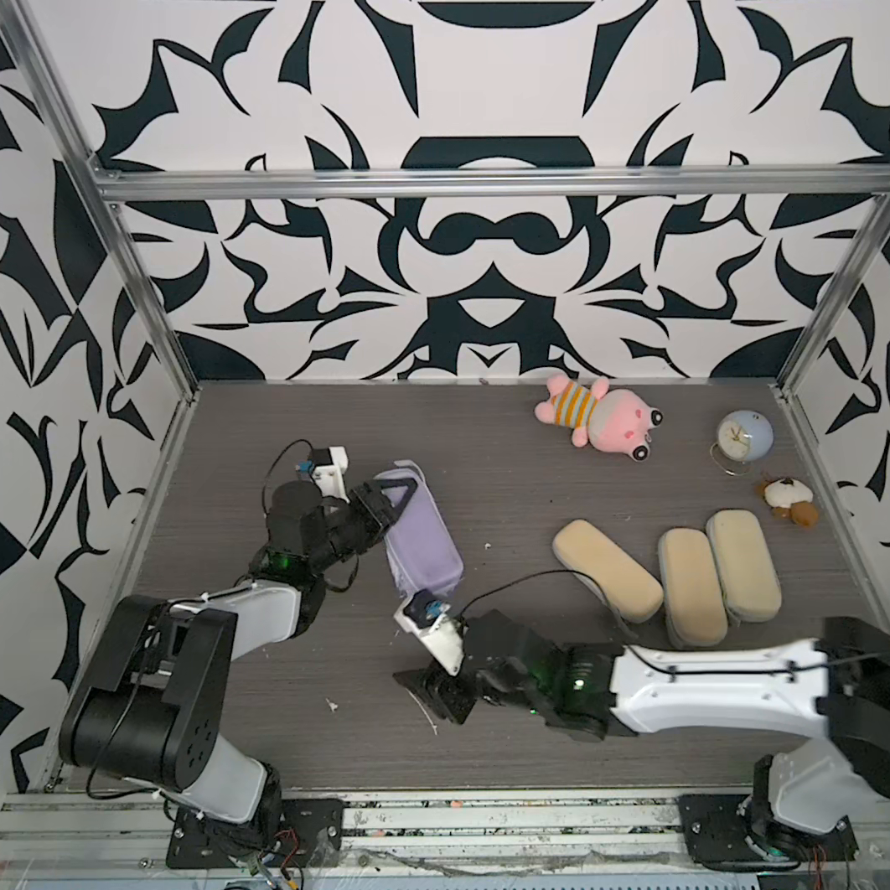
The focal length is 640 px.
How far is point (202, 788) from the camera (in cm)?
53.9
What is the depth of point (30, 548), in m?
0.839
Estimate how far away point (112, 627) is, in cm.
48.6
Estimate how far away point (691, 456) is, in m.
1.112
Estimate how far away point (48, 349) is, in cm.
87.0
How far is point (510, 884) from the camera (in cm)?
72.3
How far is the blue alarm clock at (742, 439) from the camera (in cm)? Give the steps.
Edges: (718, 463), (765, 415)
Actual size ≈ 10.8 cm
Size in the image = √((765 - 718)² + (463 - 415)²) = 67 px
Distance from the camera = focal length · actual size / size in the image = 640 · 10.8 / 67 = 103.2 cm
